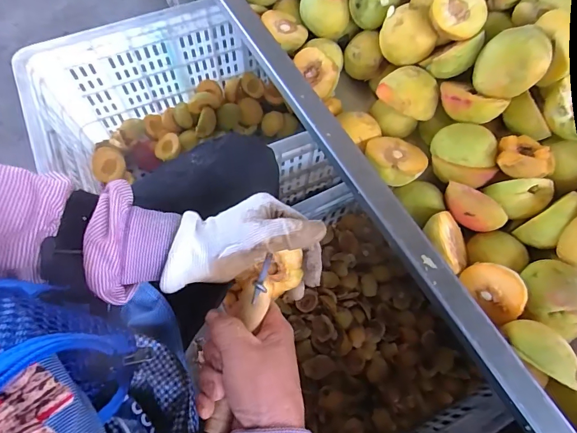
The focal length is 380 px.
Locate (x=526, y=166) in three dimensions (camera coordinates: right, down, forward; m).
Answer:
(0.216, -0.046, 0.348)

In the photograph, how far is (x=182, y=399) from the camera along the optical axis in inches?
11.95

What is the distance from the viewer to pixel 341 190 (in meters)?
0.564

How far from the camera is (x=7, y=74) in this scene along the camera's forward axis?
1065mm

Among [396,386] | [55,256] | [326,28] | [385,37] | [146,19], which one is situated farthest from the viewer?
[146,19]

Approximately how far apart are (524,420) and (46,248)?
0.367 meters

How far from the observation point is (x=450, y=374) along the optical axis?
0.567 metres

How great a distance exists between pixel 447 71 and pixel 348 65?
0.119 metres

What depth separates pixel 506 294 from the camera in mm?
333

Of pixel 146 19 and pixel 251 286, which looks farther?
pixel 146 19

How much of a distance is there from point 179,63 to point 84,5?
0.563m

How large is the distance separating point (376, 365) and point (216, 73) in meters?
0.689

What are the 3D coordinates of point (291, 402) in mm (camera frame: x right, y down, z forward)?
(2, 123, 253)

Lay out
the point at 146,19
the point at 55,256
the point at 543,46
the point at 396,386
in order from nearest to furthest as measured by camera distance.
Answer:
the point at 55,256 → the point at 543,46 → the point at 396,386 → the point at 146,19

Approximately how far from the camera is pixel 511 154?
1.189 feet

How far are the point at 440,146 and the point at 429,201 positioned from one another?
0.057 meters

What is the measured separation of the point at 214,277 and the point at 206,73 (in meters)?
0.664

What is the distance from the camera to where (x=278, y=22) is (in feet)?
1.536

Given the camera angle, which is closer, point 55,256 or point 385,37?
point 55,256

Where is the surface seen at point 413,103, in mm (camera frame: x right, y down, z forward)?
(131, -118, 402)

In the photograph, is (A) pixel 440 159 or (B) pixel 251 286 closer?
(B) pixel 251 286

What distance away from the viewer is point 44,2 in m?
1.071

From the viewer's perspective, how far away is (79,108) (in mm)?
782
